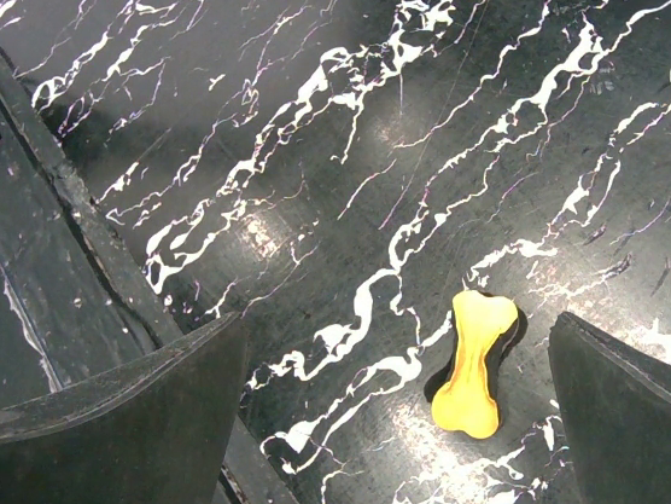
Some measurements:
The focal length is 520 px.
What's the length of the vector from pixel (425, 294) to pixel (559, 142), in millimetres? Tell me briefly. 121 millimeters or so.
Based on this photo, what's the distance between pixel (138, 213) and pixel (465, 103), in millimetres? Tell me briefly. 252 millimeters or so.
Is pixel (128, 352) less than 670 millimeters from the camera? yes
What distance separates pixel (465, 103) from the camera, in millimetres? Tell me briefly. Maybe 329 millimeters.
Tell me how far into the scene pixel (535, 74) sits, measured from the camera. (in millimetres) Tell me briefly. 315 millimeters or so.
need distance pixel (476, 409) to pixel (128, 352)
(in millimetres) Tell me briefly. Roughly 250 millimeters in a straight line.
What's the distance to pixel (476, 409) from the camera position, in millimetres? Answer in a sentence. It's roughly 259 millimeters from the lens.
